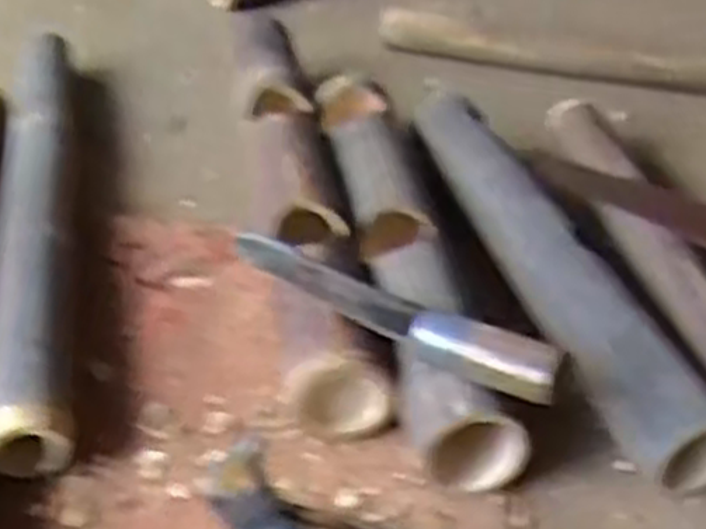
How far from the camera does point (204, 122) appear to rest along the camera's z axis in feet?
3.680

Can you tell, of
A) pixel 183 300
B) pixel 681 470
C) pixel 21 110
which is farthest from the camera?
pixel 21 110

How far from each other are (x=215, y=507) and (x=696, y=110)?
0.678 m

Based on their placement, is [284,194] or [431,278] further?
[284,194]

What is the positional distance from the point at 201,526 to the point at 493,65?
2.427 ft

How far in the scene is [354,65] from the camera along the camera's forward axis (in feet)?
4.273

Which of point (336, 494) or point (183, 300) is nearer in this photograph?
point (336, 494)

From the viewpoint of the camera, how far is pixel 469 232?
941 mm

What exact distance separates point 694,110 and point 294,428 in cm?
59.2

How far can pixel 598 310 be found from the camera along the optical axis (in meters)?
0.768

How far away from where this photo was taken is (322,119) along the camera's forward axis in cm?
106.3

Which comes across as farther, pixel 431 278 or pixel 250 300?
pixel 250 300

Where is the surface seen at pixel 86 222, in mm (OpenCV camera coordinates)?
(-236, -37, 950)

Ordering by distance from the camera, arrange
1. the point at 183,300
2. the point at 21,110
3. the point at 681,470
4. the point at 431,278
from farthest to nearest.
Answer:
the point at 21,110
the point at 183,300
the point at 431,278
the point at 681,470

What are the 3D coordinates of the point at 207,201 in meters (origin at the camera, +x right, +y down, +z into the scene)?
(-0.138, -0.060, 1.010)

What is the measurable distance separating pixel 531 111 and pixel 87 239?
53.2cm

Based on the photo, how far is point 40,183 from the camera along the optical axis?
942 mm

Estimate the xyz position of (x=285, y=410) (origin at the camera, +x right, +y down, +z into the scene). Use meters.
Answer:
(-0.049, 0.107, 0.770)

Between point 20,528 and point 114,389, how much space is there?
13.2 cm

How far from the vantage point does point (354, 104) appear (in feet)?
3.370

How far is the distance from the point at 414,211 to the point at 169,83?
1.467 feet

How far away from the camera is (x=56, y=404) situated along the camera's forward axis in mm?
731

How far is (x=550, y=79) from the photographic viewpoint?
121.1 centimetres
